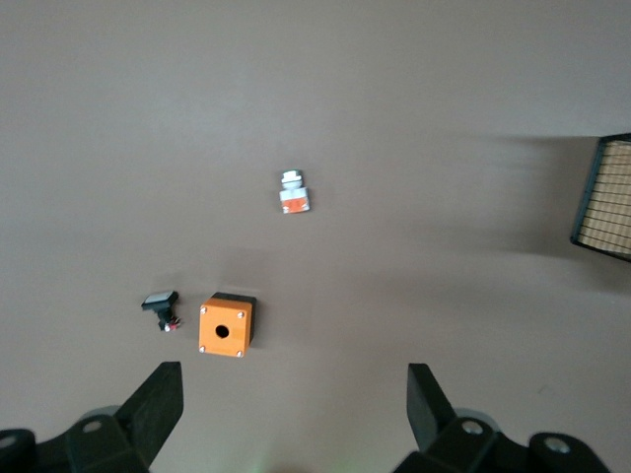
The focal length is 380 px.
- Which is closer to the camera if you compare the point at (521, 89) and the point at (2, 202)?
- The point at (521, 89)
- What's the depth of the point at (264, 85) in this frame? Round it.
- 0.56 meters
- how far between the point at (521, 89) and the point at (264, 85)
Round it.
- 0.37 meters
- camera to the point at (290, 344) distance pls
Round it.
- 0.64 meters
